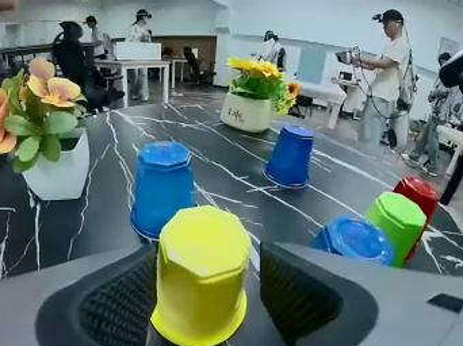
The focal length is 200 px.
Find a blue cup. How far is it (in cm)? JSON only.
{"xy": [286, 169], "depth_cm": 28.3}
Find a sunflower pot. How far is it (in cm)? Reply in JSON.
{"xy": [241, 114], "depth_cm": 47.2}
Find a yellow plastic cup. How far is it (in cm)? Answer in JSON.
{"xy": [199, 311], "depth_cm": 9.0}
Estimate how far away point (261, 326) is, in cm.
12.0
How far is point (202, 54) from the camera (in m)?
5.369
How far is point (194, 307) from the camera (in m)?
0.089
